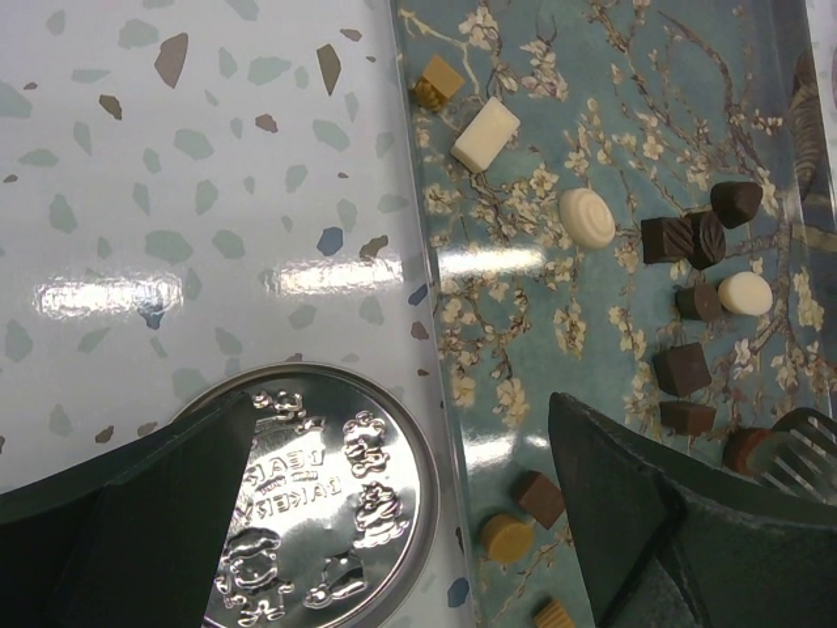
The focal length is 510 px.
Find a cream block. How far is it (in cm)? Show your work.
Pixel: (485, 135)
Opposite edges: (463, 165), (508, 109)
Apparent size = √((508 - 463)² + (165 - 109)²) = 72 px
Real size ≈ 3.8 cm
Distance from the camera = focal length × real size / apparent size = 510 × 3.8 / 72 = 26.9 cm
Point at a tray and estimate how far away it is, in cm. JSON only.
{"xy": [523, 301], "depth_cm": 28.4}
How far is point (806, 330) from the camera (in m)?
0.356
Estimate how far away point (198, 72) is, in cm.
24.1
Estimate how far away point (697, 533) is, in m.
0.069
